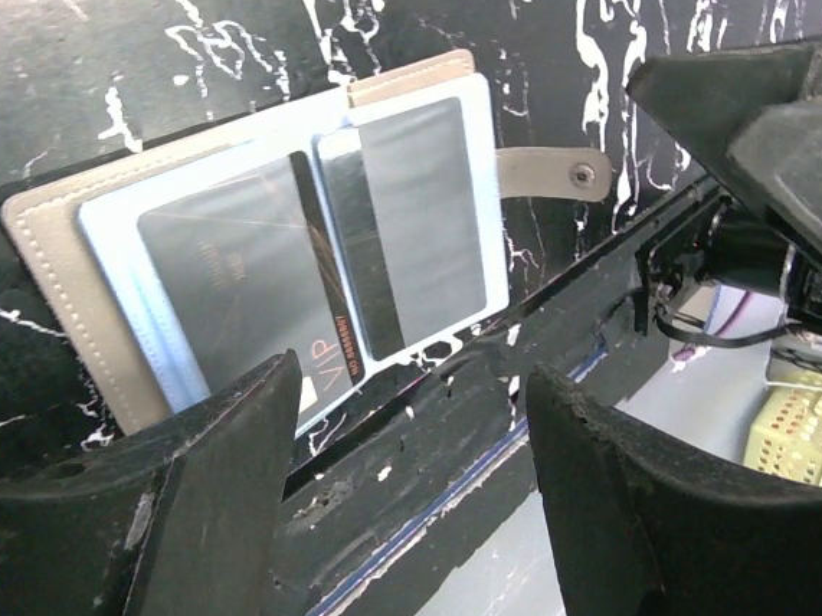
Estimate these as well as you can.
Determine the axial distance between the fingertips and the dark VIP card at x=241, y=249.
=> 3.1 cm.
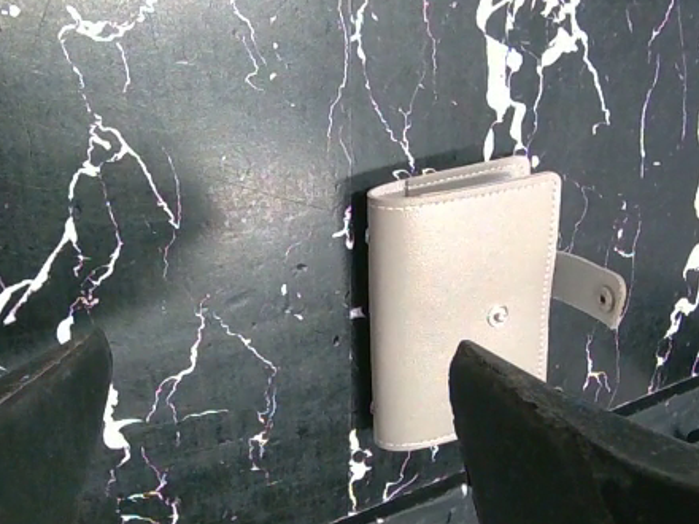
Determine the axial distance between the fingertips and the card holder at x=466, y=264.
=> 6.4 cm.
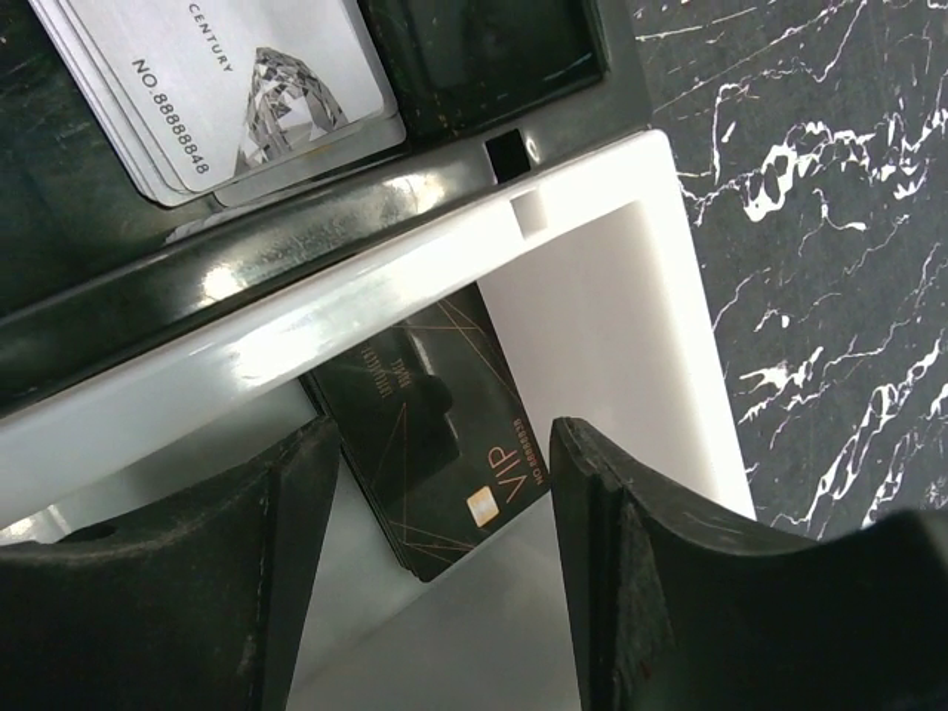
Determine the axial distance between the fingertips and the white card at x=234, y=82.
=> 4.9 cm.
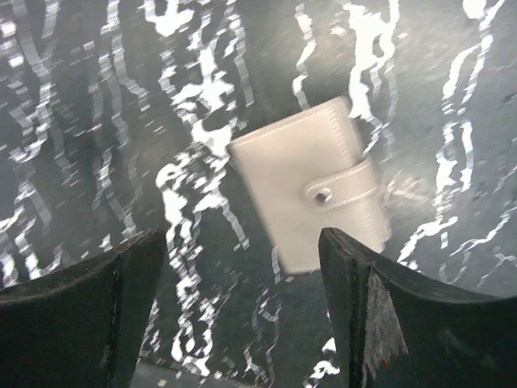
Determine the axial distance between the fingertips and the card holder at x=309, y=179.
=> 5.6 cm.
